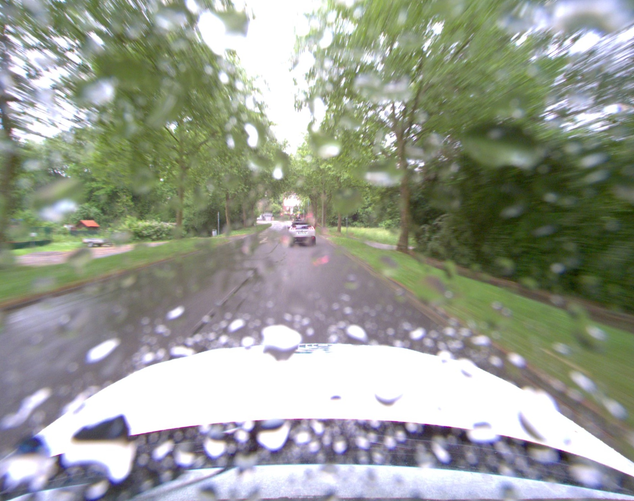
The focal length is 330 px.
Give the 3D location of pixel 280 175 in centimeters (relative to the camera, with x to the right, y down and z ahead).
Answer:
(-468, -933, 4001)

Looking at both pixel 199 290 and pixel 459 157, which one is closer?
pixel 199 290

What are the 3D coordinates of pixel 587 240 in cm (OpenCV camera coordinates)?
(896, -36, 1134)

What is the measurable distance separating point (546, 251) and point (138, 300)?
15.0 m

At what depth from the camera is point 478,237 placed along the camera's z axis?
61.3 ft

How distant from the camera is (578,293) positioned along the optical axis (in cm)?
1242

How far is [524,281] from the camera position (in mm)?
14885

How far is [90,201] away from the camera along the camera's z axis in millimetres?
59158

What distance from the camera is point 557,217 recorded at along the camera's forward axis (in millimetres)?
12906

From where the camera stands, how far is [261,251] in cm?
1607

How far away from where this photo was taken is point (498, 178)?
14146 mm

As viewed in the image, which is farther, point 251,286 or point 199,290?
point 251,286

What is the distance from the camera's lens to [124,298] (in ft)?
20.9

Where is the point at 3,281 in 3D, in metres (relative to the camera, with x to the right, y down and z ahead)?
(-6.80, 0.67, 6.79)

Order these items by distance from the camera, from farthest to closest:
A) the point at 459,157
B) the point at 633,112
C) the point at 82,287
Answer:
1. the point at 459,157
2. the point at 633,112
3. the point at 82,287

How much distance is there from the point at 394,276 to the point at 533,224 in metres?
8.72

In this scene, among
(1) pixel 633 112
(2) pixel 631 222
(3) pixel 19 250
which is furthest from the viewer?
(3) pixel 19 250

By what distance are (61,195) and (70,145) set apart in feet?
223

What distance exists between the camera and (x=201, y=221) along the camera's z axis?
46.7m

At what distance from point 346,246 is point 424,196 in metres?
11.9

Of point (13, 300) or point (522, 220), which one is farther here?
point (522, 220)

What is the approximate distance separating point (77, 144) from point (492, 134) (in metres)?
19.2

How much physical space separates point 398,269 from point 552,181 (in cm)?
856
